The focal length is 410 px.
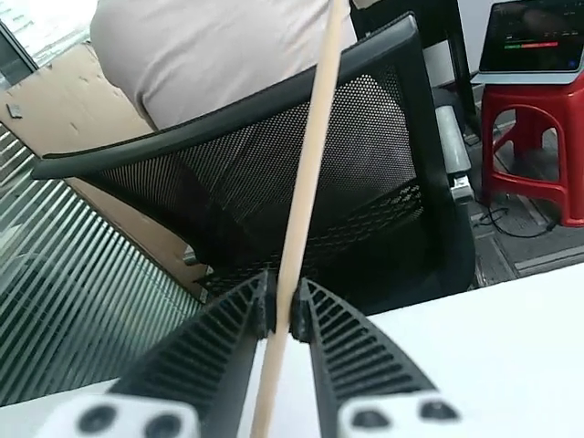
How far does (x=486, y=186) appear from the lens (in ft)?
4.115

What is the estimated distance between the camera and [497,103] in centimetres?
108.6

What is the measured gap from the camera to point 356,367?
91mm

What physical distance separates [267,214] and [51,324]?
581mm

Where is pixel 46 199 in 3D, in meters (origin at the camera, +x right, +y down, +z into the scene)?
(-0.576, -0.045, 0.934)

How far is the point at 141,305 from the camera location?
108.1cm

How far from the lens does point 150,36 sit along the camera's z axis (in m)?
0.584

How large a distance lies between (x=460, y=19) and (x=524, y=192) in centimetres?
66.6

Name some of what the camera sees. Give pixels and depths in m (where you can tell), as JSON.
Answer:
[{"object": "black mesh chair", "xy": [366, 173]}, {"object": "red stool", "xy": [538, 137], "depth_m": 1.310}]

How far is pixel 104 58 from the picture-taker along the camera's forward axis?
2.134 ft

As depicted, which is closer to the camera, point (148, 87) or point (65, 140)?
point (148, 87)

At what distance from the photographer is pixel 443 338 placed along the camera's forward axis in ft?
1.057

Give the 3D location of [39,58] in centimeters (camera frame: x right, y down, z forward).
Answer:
(-69.7, -42.8, 109.8)

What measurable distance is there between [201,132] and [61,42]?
3.540 ft

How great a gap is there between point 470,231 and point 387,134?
0.290m

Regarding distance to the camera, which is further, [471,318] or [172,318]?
[172,318]

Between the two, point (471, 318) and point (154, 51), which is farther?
point (154, 51)

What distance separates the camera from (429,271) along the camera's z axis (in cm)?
71.7
